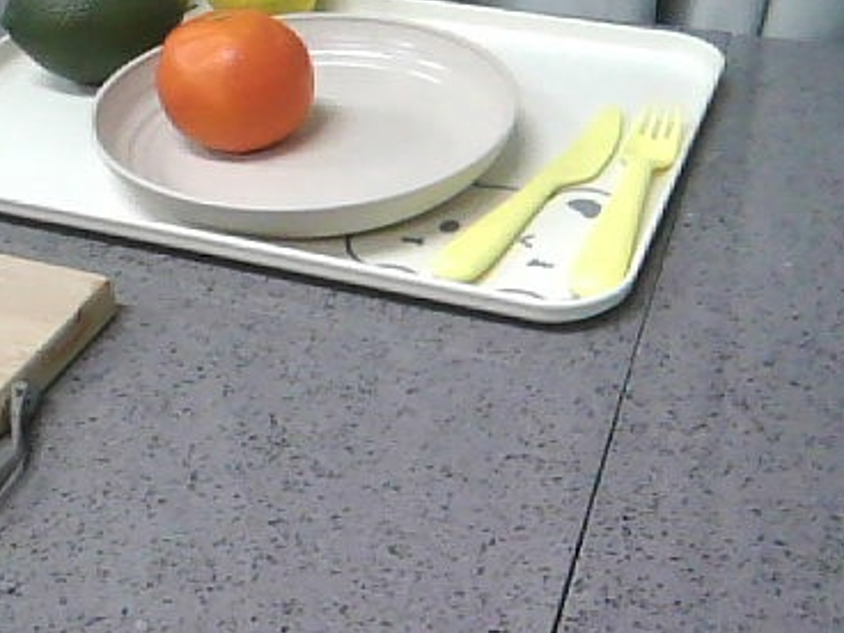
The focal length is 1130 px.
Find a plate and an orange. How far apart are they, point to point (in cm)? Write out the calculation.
Plate: pixel (411, 118), depth ≈ 57.1 cm
Orange: pixel (237, 83), depth ≈ 50.4 cm
Difference in the image plane ≈ 7.7 cm
Depth difference = 57.1 - 50.4 = 6.7 cm
Total distance = √(difference in the image plane² + depth difference²) = √(7.7² + 6.7²) = 10.2 cm
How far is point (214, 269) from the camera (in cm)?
48.4
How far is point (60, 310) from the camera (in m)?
0.43
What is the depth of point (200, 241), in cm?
47.7
